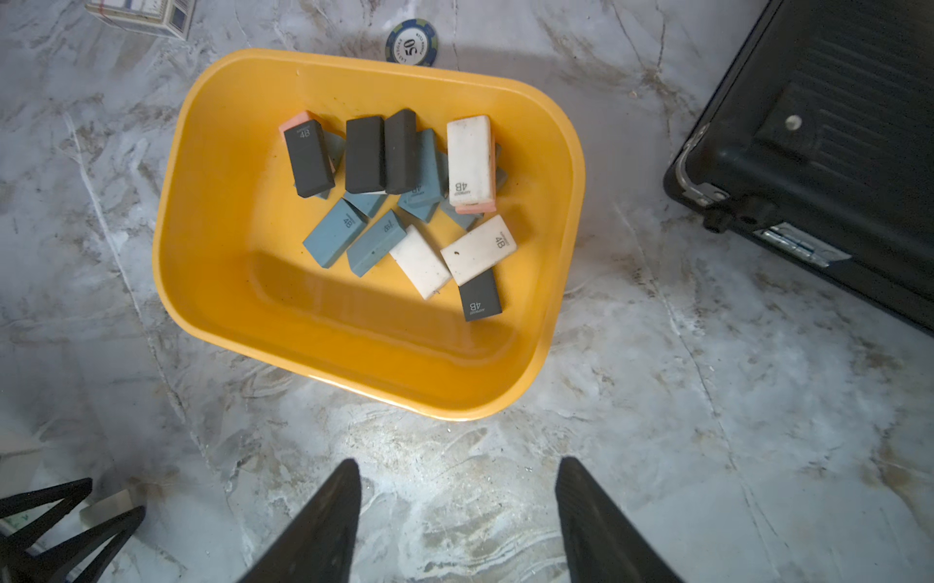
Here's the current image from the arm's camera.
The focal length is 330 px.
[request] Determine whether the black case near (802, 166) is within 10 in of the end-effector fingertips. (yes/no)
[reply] Yes.
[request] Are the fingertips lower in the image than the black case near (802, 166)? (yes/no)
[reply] Yes.
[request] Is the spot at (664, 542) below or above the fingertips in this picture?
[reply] The spot at (664, 542) appears below the fingertips in the picture.
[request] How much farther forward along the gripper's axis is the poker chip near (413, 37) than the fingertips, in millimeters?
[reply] Approximately 230 mm.
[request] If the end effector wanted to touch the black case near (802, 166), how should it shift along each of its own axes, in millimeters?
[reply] In the gripper frame, the offset from the fingertips to the black case near (802, 166) is 147 mm right, 69 mm up and 88 mm forward.
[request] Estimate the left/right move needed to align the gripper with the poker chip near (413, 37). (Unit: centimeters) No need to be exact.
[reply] 4 cm left to line up with the poker chip near (413, 37).
